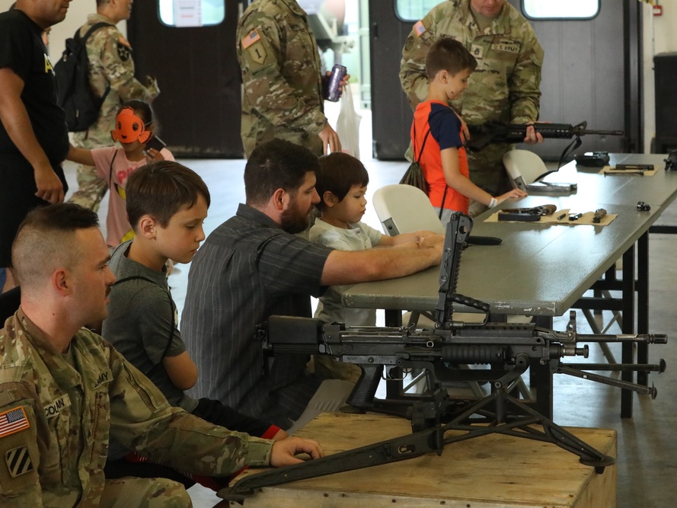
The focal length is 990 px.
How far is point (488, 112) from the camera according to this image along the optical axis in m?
5.31

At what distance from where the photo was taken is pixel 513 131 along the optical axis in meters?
5.07

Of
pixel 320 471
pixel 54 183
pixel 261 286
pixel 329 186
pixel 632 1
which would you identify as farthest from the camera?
pixel 632 1

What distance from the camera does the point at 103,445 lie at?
1927 mm

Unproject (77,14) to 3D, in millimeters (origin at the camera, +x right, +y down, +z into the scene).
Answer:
(-2823, -2585, 10715)

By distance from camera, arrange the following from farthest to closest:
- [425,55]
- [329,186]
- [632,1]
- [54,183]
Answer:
1. [632,1]
2. [425,55]
3. [54,183]
4. [329,186]

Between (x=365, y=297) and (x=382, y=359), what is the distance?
485 millimetres

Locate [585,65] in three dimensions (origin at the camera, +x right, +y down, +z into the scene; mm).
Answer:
(2336, -1788, 9365)

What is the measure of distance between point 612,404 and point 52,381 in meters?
2.73

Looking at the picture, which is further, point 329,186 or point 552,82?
point 552,82

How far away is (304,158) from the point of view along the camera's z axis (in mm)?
2786

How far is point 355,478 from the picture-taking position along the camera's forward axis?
200cm

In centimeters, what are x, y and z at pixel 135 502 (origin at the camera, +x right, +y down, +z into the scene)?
(-41, 50, 200)

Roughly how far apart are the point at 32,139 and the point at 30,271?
81.5 inches

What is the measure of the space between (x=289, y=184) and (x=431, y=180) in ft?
6.37

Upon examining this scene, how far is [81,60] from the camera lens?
231 inches

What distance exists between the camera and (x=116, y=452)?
2.25m

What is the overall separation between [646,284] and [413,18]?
6.37 metres

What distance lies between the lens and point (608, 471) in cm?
213

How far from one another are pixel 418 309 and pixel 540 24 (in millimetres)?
7409

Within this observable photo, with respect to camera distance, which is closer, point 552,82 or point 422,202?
point 422,202

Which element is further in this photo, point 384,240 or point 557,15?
point 557,15

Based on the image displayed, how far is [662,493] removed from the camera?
3.15 m
